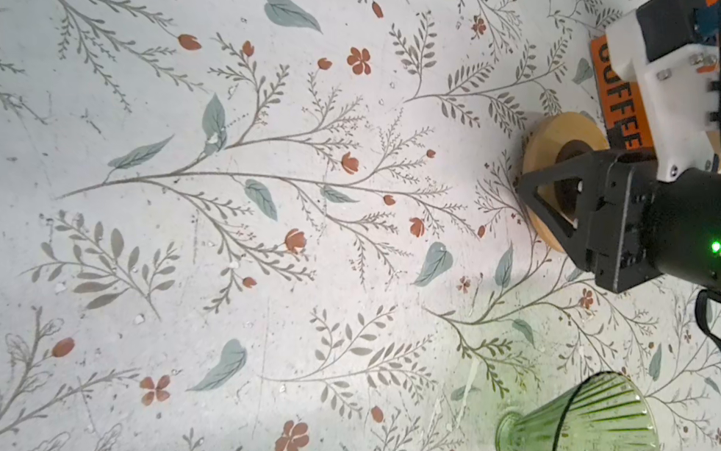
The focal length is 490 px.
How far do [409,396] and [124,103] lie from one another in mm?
204

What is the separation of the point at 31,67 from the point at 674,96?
0.975 feet

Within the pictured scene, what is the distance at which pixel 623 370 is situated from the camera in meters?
0.384

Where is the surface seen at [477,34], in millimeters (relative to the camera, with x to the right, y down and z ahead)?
(87, -130, 349)

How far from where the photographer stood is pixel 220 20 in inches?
10.66

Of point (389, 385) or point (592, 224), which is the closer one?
point (592, 224)

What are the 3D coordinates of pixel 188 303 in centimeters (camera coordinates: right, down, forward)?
(-7.6, 3.4, 25.1)

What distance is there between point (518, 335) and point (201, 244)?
21.3cm

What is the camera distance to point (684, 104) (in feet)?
0.758

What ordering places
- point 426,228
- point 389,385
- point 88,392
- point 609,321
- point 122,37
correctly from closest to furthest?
point 88,392, point 122,37, point 389,385, point 426,228, point 609,321

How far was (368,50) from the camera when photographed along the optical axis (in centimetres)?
30.8

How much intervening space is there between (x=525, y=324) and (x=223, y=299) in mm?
203

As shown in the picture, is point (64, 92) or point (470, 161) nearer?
point (64, 92)

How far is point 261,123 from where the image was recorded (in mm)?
275

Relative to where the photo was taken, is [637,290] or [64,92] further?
[637,290]

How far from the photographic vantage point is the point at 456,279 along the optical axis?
0.319m

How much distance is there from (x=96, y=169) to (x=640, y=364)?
0.410m

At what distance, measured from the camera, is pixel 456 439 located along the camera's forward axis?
306 mm

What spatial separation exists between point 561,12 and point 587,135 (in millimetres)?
114

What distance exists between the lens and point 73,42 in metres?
0.243

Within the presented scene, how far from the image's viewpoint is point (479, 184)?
33.5 centimetres

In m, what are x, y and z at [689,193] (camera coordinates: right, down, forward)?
(0.167, -0.015, 0.224)

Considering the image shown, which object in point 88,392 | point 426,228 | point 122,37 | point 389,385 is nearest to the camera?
point 88,392
